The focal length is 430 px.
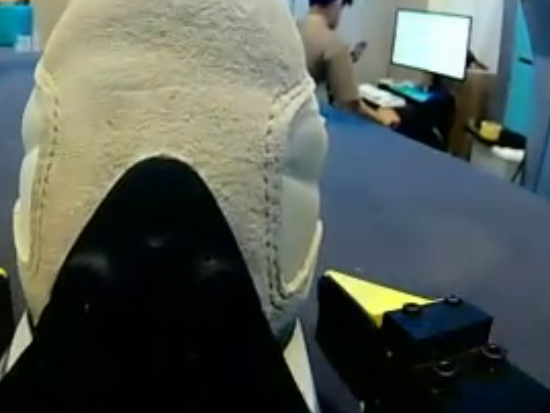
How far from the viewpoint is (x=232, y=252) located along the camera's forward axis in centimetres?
6.9

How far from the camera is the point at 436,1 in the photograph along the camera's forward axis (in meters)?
2.805

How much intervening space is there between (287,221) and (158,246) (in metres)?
0.027

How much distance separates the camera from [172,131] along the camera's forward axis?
66mm

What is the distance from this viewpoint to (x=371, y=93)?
230.7cm

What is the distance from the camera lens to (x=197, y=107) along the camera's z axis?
6.8 centimetres

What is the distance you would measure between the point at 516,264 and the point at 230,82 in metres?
0.224

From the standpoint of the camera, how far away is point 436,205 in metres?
0.295

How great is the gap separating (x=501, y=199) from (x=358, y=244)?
162 mm

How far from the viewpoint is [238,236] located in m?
0.074

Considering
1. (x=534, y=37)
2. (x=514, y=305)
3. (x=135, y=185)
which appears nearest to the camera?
(x=135, y=185)

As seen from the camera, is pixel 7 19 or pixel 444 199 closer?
pixel 444 199

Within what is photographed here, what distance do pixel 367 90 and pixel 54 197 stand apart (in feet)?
7.924

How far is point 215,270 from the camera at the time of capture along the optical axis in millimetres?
67

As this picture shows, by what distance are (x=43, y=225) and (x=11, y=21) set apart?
1.696 metres

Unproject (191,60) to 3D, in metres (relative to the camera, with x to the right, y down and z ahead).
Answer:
(-0.013, -0.024, 0.067)

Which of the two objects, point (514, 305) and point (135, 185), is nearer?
point (135, 185)

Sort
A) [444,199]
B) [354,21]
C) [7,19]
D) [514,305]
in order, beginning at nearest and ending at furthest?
[514,305]
[444,199]
[7,19]
[354,21]

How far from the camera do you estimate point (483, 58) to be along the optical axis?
104.92 inches

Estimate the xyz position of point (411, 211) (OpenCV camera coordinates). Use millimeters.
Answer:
(92, 7, 282)

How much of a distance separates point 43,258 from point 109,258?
0.020 m

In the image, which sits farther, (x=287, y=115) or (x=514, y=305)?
(x=514, y=305)

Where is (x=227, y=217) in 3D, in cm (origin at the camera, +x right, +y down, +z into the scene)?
(-0.8, 0.2, 7.2)
